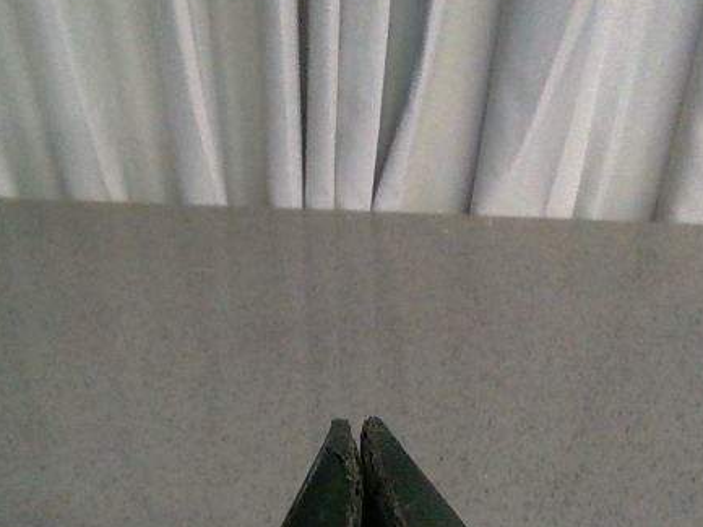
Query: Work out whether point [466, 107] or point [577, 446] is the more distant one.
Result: Point [466, 107].
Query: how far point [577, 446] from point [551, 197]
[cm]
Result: 31.0 centimeters.
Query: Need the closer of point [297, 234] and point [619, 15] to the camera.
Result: Point [619, 15].
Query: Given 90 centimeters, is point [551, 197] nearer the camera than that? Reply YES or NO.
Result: YES.
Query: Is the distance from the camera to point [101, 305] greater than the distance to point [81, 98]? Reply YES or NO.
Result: NO.
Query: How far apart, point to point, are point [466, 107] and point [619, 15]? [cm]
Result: 14.4 centimeters.
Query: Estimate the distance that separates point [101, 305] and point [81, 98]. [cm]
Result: 25.0 centimeters.
